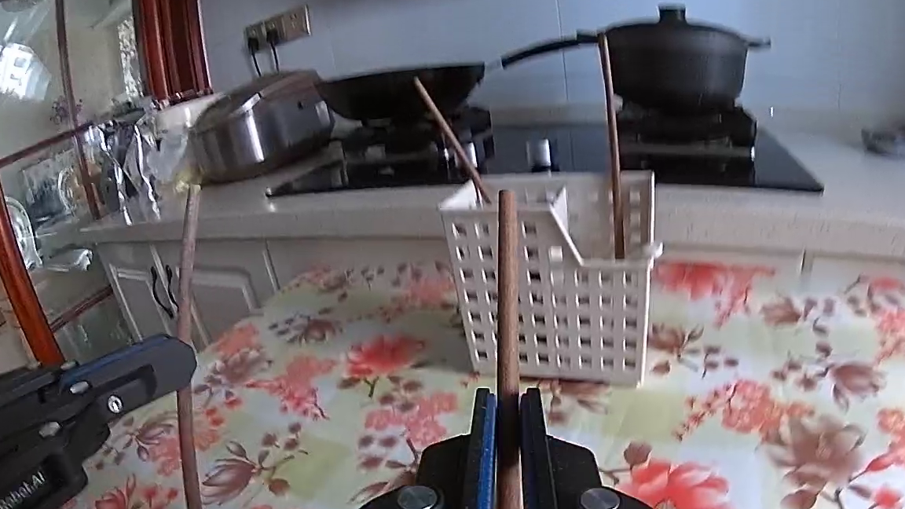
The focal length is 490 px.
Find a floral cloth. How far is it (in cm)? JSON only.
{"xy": [837, 422], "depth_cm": 28.9}
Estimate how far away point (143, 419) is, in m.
0.376
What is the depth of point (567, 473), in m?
0.093
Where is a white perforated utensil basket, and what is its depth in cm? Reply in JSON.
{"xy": [583, 302], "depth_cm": 34.5}
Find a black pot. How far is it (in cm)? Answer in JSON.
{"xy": [670, 64], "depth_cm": 57.1}
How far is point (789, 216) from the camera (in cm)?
40.9
